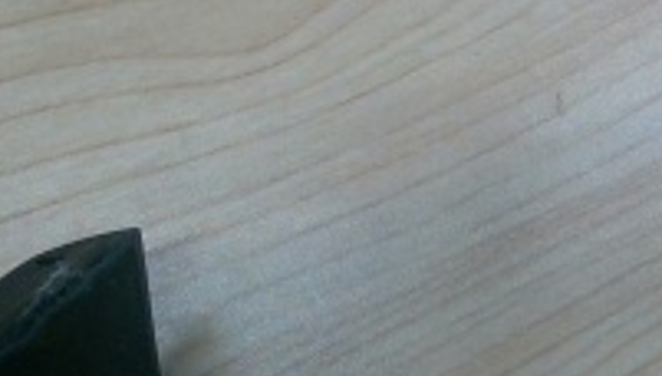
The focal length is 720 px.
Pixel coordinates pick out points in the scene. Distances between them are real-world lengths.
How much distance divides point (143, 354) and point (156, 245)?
28 mm

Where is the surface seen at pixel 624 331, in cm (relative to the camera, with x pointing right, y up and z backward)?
(4.0, -2.0, -9.3)

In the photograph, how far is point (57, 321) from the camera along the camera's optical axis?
71mm

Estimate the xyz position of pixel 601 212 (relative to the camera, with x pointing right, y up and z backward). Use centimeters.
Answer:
(4.0, -0.4, -10.2)

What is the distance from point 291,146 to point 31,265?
0.146 ft

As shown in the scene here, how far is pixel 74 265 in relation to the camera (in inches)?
3.07

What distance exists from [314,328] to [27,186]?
1.98 inches

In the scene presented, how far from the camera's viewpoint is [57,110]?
0.402 feet

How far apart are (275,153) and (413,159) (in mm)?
21

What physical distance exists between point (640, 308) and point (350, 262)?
0.042 metres

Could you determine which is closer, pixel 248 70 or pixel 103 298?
pixel 103 298

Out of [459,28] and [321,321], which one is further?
[459,28]

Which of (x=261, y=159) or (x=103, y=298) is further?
(x=261, y=159)

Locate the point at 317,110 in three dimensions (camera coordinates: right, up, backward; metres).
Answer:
(-0.002, 0.012, -0.116)

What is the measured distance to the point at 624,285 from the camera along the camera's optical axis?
0.315 ft

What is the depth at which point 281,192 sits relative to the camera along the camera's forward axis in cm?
11.0

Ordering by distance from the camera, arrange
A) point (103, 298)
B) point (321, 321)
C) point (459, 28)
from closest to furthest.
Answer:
point (103, 298)
point (321, 321)
point (459, 28)

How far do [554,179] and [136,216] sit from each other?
63 mm

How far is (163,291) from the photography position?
105 mm

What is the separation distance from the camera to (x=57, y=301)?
7.1 centimetres

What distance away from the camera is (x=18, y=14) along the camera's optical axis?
0.436 feet

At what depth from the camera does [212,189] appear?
112mm

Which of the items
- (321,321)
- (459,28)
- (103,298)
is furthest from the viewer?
(459,28)
